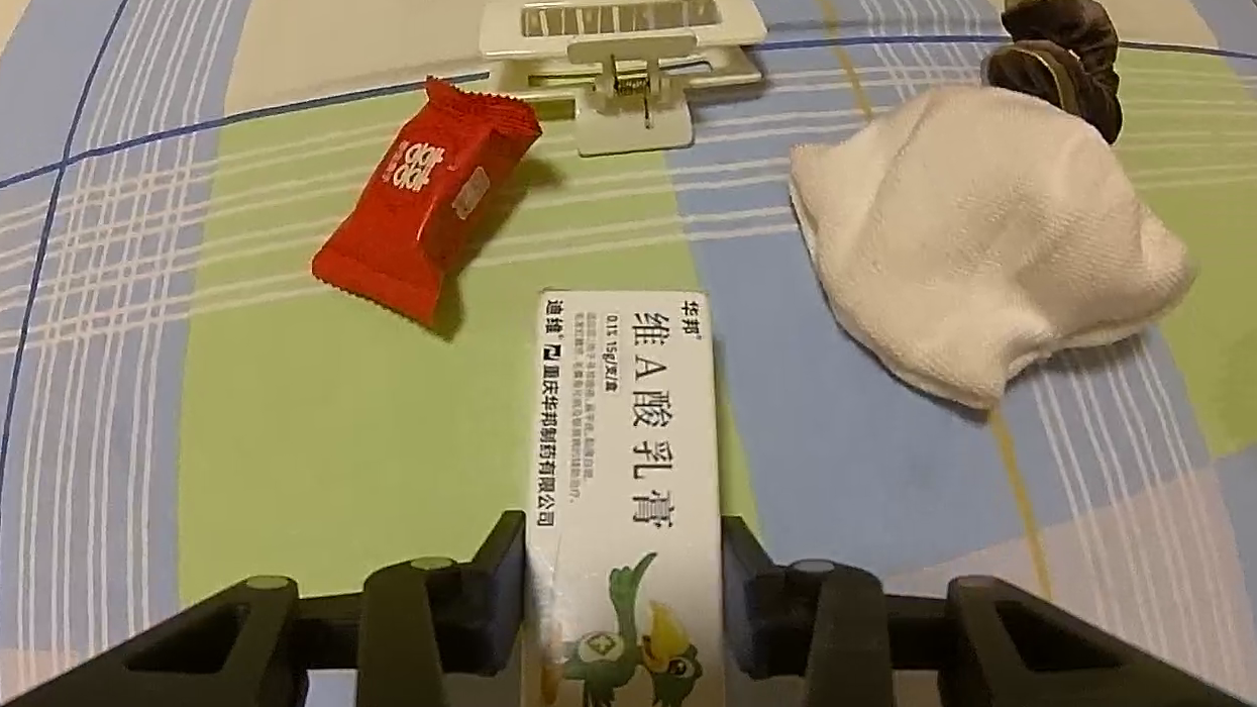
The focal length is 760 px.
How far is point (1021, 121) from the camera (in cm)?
16.0
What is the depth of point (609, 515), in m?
0.142
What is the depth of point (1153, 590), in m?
0.163
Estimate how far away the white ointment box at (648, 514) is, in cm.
14.4
